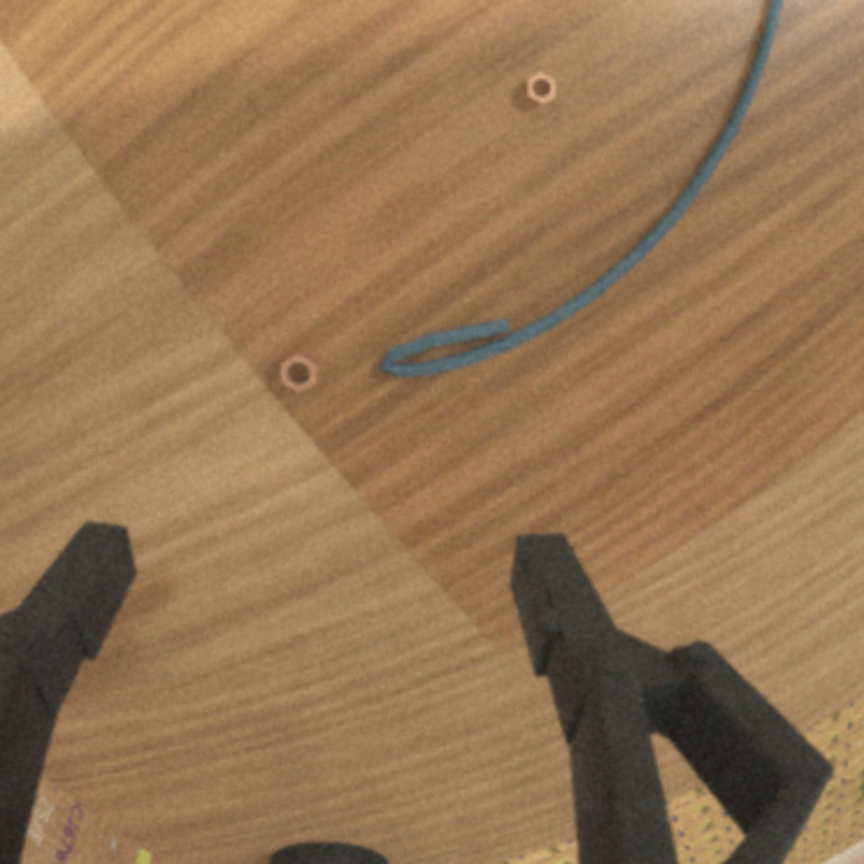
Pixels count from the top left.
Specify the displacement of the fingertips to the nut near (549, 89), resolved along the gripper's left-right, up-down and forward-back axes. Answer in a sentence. In the tool frame, the nut near (549, 89) is offset from the fingertips by 7.1 centimeters to the right, 9.9 centimeters up and 11.7 centimeters forward.
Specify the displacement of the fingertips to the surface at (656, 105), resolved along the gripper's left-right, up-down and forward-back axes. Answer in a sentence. In the tool frame, the surface at (656, 105) is offset from the fingertips by 11.3 centimeters to the right, 9.7 centimeters up and 12.1 centimeters forward.
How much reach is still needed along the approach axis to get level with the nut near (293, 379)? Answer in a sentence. Depth-wise, along the approach, the nut near (293, 379) lies in front of the fingers by 11.7 centimeters.
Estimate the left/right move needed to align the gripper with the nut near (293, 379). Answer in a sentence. Seen from the wrist camera, the nut near (293, 379) is offset from the fingertips by 1.9 centimeters to the left.
